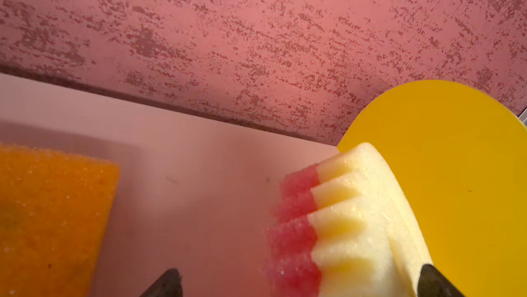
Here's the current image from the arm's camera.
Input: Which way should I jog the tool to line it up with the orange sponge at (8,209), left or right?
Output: The answer is left.
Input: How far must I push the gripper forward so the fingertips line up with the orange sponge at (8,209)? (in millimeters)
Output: About 12 millimeters.
